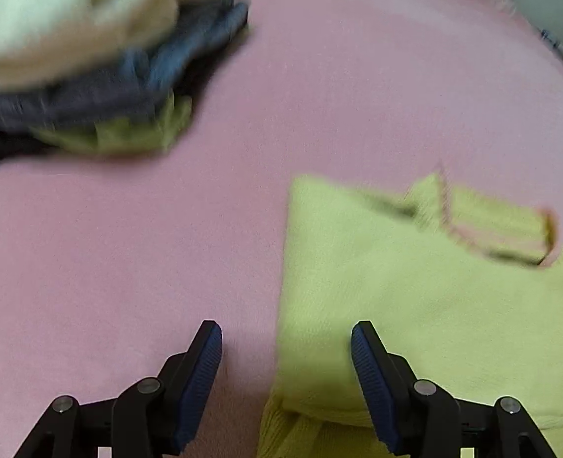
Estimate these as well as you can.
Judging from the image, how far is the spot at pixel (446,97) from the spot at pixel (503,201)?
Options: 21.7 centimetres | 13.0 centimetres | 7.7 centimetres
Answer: 13.0 centimetres
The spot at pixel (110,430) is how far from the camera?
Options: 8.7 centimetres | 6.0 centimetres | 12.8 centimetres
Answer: 6.0 centimetres
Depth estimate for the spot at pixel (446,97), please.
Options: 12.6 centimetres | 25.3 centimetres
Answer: 25.3 centimetres
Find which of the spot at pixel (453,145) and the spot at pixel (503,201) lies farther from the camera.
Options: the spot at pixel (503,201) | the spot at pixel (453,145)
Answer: the spot at pixel (453,145)
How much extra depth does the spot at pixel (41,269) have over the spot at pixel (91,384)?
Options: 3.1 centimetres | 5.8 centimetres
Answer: 3.1 centimetres
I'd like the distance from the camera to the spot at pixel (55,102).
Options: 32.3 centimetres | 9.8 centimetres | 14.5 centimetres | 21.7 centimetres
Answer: 14.5 centimetres
